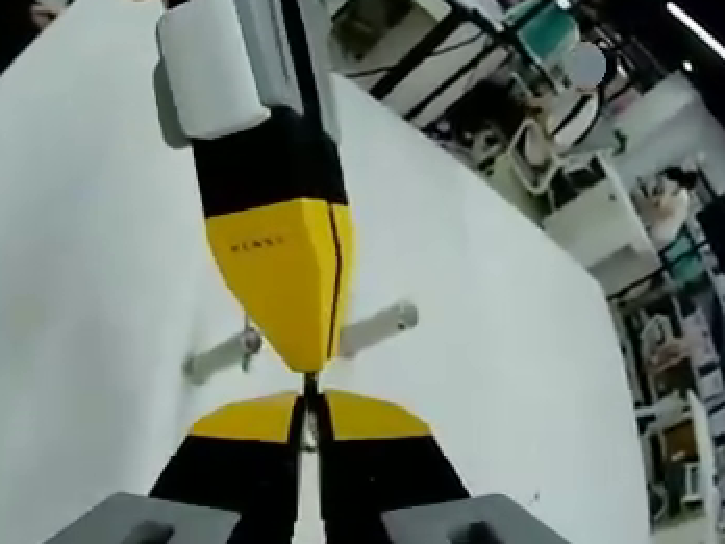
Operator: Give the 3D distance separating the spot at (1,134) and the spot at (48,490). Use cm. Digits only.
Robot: 20.6
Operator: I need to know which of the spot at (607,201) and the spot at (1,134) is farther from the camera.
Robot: spot at (607,201)
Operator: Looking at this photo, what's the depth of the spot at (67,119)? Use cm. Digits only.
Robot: 23.1
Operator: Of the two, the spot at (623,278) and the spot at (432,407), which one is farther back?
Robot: spot at (623,278)
